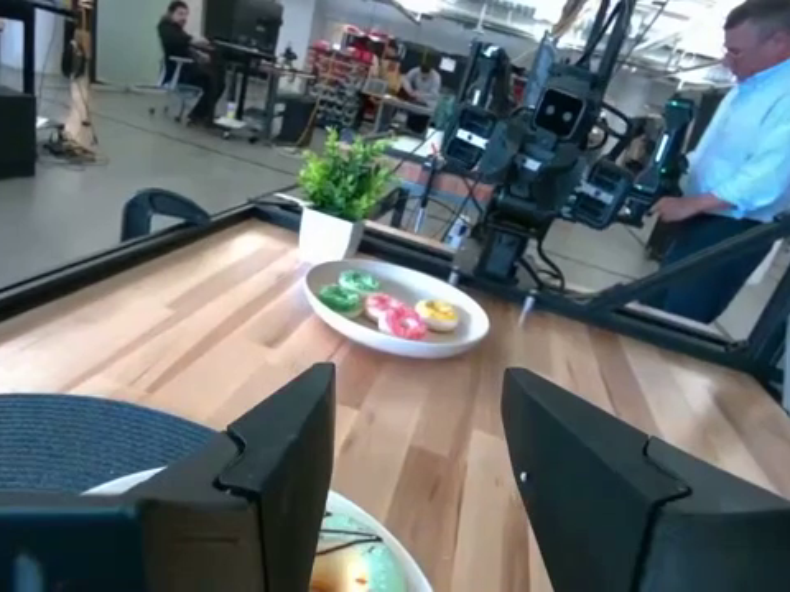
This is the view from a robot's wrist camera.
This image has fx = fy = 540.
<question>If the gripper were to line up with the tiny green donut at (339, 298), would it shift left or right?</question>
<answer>Left.</answer>
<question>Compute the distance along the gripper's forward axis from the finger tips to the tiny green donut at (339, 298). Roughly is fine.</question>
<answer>41 cm.</answer>
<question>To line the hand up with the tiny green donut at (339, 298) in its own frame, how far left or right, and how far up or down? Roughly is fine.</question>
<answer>Left 5 cm / down 13 cm.</answer>
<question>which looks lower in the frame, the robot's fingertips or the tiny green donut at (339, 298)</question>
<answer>The robot's fingertips.</answer>
